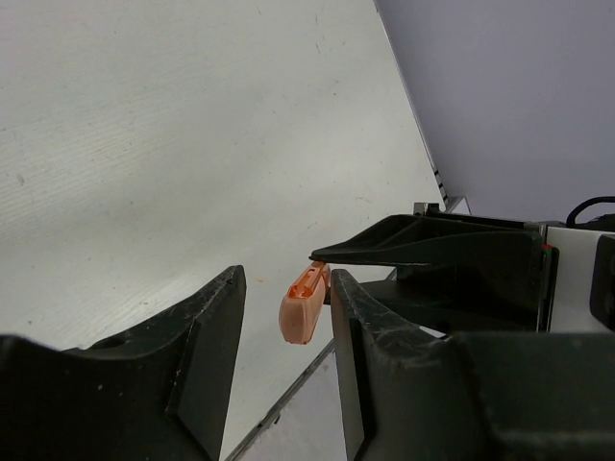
From where the picture was taken, point (324, 260) is about 0.228 m away.
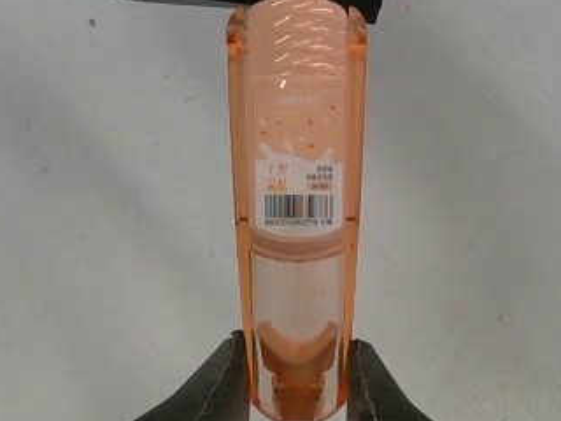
From where the picture was taken, point (41, 353) is about 0.384 m away.
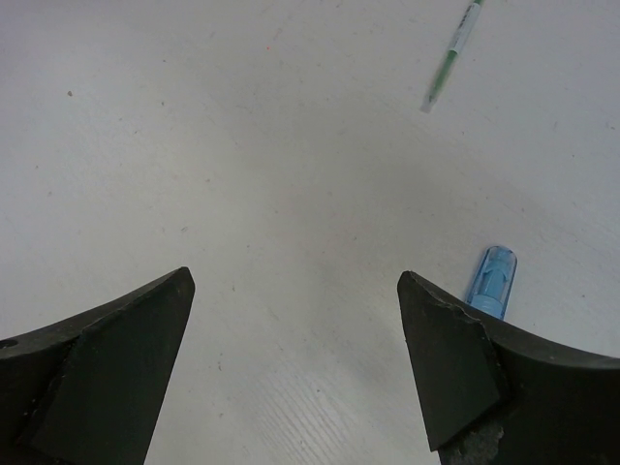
From where the picture was taken, point (57, 135) is about 0.360 m away.
